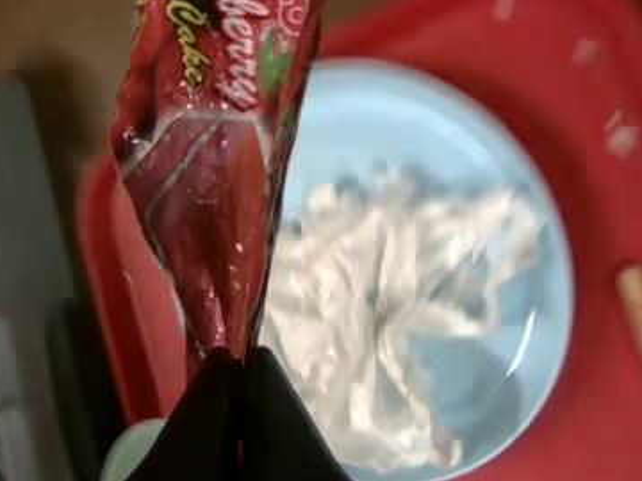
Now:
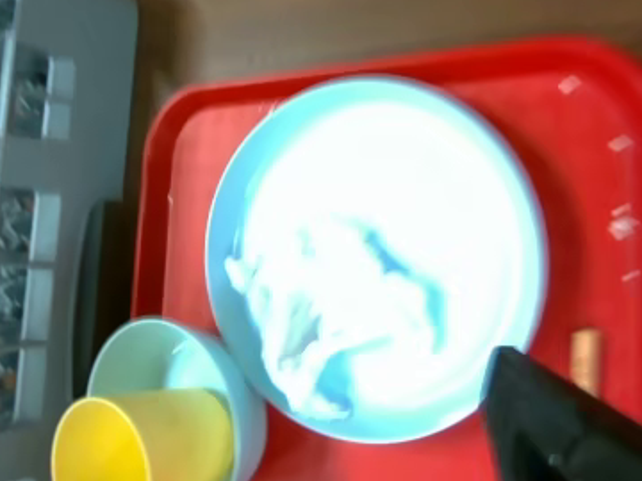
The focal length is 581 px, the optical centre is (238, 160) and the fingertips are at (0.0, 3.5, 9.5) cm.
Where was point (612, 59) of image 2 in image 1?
out of view
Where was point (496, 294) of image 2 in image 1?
[517, 263]
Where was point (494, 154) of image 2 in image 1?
[455, 112]
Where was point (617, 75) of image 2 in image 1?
out of view
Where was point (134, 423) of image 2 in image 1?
out of view
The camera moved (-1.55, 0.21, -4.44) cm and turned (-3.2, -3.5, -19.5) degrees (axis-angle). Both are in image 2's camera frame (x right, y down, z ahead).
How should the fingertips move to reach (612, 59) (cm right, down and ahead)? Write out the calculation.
Match in image 1: out of view, so can't triangulate
Depth: about 24.8 cm
Right of the camera: about 16.2 cm
Down from the camera: about -4.4 cm
Offset = (right, down, depth) - fingertips = (16.2, -4.4, 24.8) - (0.0, 3.5, 9.5) = (16.2, -7.9, 15.3) cm
Between the fingers? no
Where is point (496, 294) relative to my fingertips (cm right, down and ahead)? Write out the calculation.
Match in image 1: (517, 263)
Lens distortion: small
Corrected for the turn = (517, 263) rotated by (3.2, 3.5, 19.5) degrees = (511, 327)
Disparity in y = 327 - 294 = 33 px
Pixels from centre = 327 - 160 = 167 px
Depth = (focal length * move down - pixels from centre * move ahead) / disparity = (581 * 0.21 - 167 * (-4.44)) / 33 = (122.01 - (-741.48)) / 33 = 863.49 / 33 = 26.2 cm
Right of the camera = (x - centre x) * depth / focal length = (496 - 238) * 26.2 / 581 = 11.6 cm
Down from the camera = (y - centre y) * depth / focal length = (294 - 160) * 26.2 / 581 = 6.0 cm
Offset = (right, down, depth) - fingertips = (11.6, 6.0, 26.2) - (0.0, 3.5, 9.5) = (11.6, 2.5, 16.7) cm
Between the fingers? no
